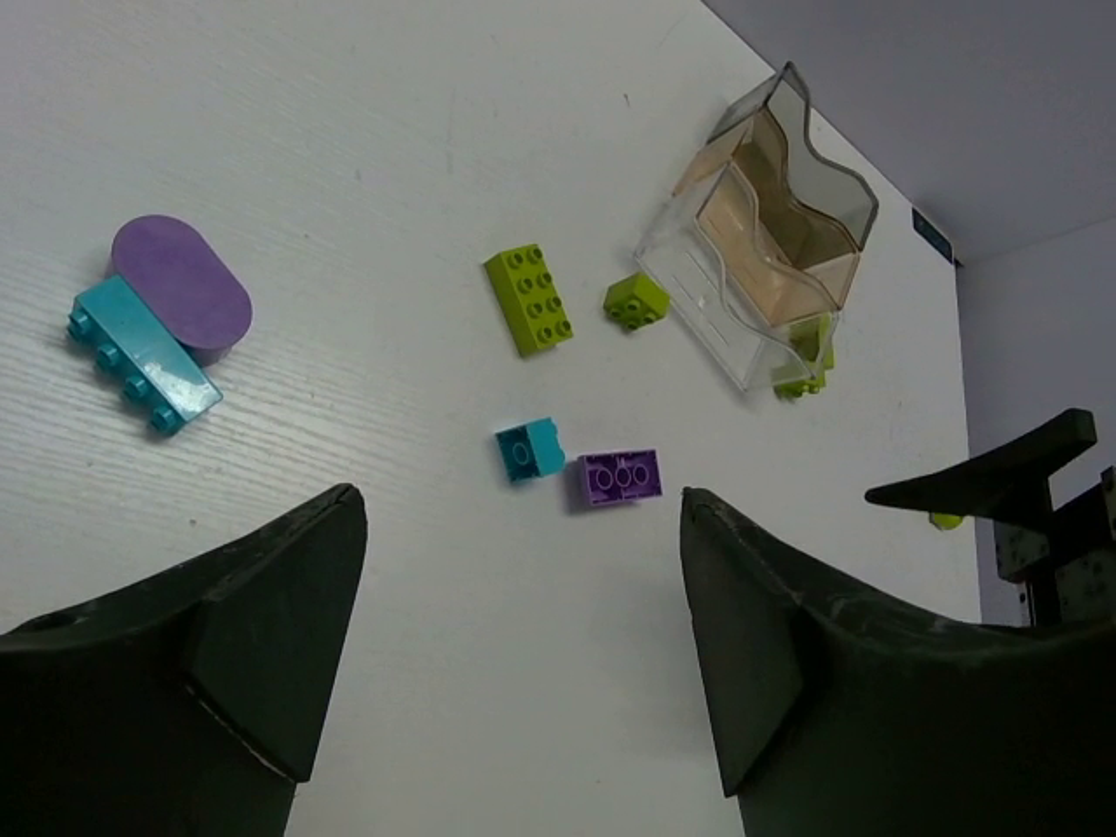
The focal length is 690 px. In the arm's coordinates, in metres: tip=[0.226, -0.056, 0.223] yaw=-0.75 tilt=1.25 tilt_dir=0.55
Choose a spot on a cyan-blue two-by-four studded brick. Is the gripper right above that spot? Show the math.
Cyan-blue two-by-four studded brick: pixel (114, 321)
Spot straight below the gripper: (240, 559)
Error right in the picture ≈ -0.068 m
Error up in the picture ≈ 0.087 m
Picture right, in the arm's axes = (cos(yaw), sin(yaw)) = (cos(-0.75), sin(-0.75)) = (0.732, -0.682)
Picture up, in the arm's axes = (-sin(yaw), cos(yaw)) = (0.682, 0.732)
Move = error right × picture right + error up × picture up = -0.068 × (0.732, -0.682) + 0.087 × (0.682, 0.732) = (0.010, 0.110) m
New position = tip + move = (0.226, -0.056) + (0.010, 0.110) = (0.236, 0.054) m
Distance to move = √(0.010² + 0.110²) = 0.110 m
Lined up (within 0.02 m)? 0.110 ≥ 0.02, so no
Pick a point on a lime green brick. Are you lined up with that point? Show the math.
Lime green brick: pixel (517, 271)
Spot straight below the gripper: (240, 559)
Error right in the picture ≈ 0.133 m
Error up in the picture ≈ 0.177 m
Picture right, in the arm's axes = (cos(yaw), sin(yaw)) = (cos(-0.75), sin(-0.75)) = (0.732, -0.682)
Picture up, in the arm's axes = (-sin(yaw), cos(yaw)) = (0.682, 0.732)
Move = error right × picture right + error up × picture up = 0.133 × (0.732, -0.682) + 0.177 × (0.682, 0.732) = (0.218, 0.039) m
New position = tip + move = (0.226, -0.056) + (0.218, 0.039) = (0.444, -0.017) m
Distance to move = √(0.218² + 0.039²) = 0.221 m
Lined up (within 0.02 m)? 0.221 ≥ 0.02, so no
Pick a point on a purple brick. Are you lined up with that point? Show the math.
Purple brick: pixel (621, 475)
Spot straight below the gripper: (240, 559)
Error right in the picture ≈ 0.221 m
Error up in the picture ≈ 0.062 m
Picture right, in the arm's axes = (cos(yaw), sin(yaw)) = (cos(-0.75), sin(-0.75)) = (0.732, -0.682)
Picture up, in the arm's axes = (-sin(yaw), cos(yaw)) = (0.682, 0.732)
Move = error right × picture right + error up × picture up = 0.221 × (0.732, -0.682) + 0.062 × (0.682, 0.732) = (0.204, -0.105) m
New position = tip + move = (0.226, -0.056) + (0.204, -0.105) = (0.430, -0.161) m
Distance to move = √(0.204² + (-0.105)²) = 0.229 m
Lined up (within 0.02 m)? 0.229 ≥ 0.02, so no
